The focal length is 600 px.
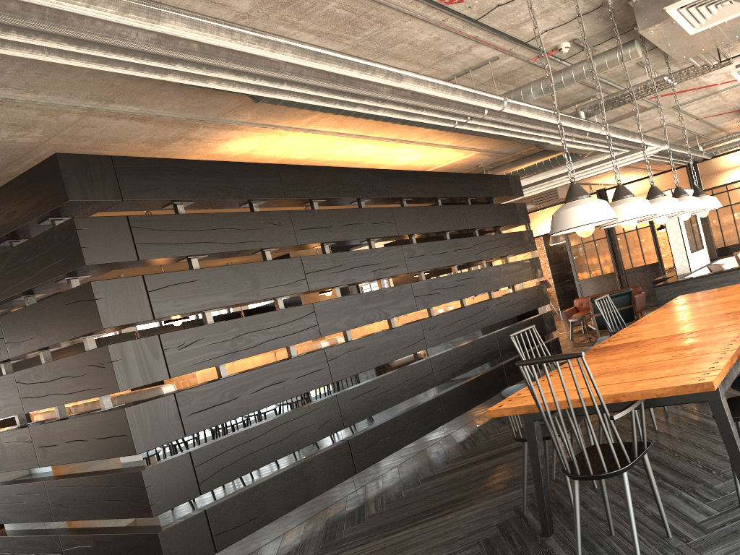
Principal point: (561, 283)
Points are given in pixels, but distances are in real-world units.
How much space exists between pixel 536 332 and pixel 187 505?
248cm

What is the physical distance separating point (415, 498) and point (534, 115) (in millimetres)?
3230

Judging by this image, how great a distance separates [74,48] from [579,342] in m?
8.61

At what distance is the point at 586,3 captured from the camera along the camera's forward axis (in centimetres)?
412

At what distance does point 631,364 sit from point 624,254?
35.1 ft

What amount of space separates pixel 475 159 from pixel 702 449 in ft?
18.4

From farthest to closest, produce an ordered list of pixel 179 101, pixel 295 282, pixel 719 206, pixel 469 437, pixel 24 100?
1. pixel 469 437
2. pixel 719 206
3. pixel 295 282
4. pixel 179 101
5. pixel 24 100

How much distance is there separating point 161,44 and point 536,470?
2.63m

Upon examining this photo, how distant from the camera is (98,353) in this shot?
11.8 ft

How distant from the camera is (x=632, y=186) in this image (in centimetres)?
1241

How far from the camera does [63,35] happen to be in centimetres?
228

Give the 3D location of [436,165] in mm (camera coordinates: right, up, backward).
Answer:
(-1675, 1588, -8108)

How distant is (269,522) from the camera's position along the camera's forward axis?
4196 mm

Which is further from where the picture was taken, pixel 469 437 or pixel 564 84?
pixel 469 437

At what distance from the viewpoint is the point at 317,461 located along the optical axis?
15.2ft

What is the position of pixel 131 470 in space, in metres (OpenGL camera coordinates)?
(-2.61, -1.14, -3.67)

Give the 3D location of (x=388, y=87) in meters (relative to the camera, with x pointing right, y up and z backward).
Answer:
(-1.09, 1.23, -3.79)

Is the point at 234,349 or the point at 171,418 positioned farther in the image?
the point at 234,349

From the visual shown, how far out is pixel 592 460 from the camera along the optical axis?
2848 millimetres

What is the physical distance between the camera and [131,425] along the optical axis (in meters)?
3.57

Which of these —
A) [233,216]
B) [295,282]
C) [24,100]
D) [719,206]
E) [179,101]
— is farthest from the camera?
[719,206]

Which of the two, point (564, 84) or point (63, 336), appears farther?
point (564, 84)

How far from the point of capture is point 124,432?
3.59m
